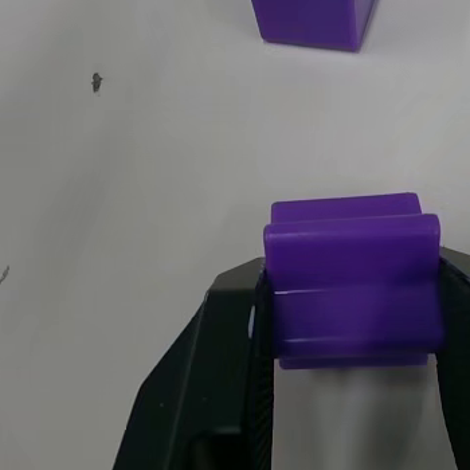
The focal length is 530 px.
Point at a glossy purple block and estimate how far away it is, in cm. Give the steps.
Pixel: (349, 262)
Opposite edges: (271, 283), (436, 278)
Span in pixels = sqrt((436 - 271)^2 + (283 - 278)^2) = 165 px
Actual span ≈ 2.7 cm
Depth = focal length * actual span / span in pixels = 530 * 2.7 / 165 = 8.7 cm
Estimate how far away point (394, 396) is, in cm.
10.3
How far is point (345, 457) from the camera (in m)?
0.099
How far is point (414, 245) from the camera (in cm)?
8.5
